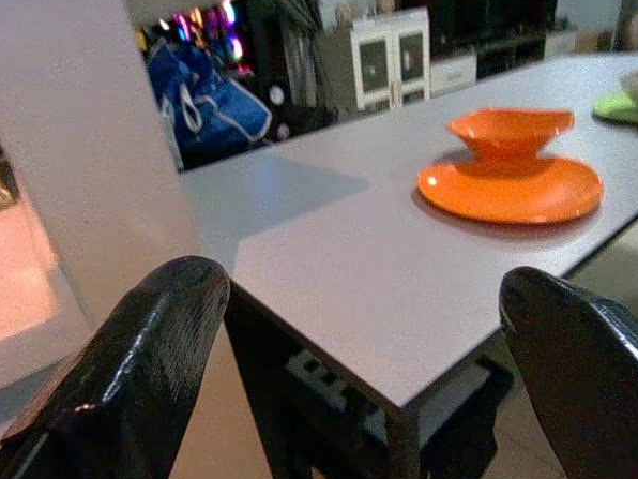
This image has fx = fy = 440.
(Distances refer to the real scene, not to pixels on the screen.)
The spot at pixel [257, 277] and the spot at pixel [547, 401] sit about 41 cm from each other.
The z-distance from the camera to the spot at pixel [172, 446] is 8 cm.
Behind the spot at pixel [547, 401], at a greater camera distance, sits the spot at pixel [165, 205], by 24 cm.
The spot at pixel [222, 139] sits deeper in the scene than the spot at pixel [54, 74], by 77 cm.
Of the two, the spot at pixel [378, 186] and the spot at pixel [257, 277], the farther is the spot at pixel [378, 186].
